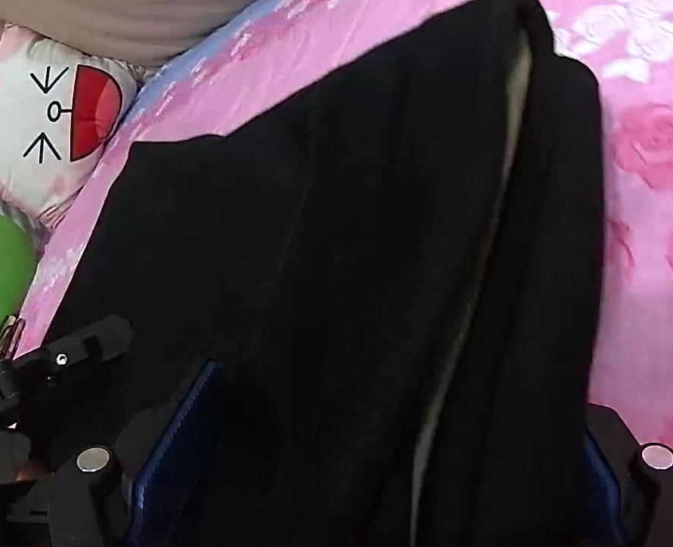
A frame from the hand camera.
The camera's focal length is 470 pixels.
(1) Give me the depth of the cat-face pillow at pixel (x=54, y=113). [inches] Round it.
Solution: 29
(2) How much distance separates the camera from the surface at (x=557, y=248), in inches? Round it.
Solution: 4
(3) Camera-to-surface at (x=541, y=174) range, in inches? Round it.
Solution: 5
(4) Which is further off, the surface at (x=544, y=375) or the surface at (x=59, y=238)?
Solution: surface at (x=59, y=238)
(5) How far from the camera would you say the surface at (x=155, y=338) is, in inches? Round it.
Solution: 8
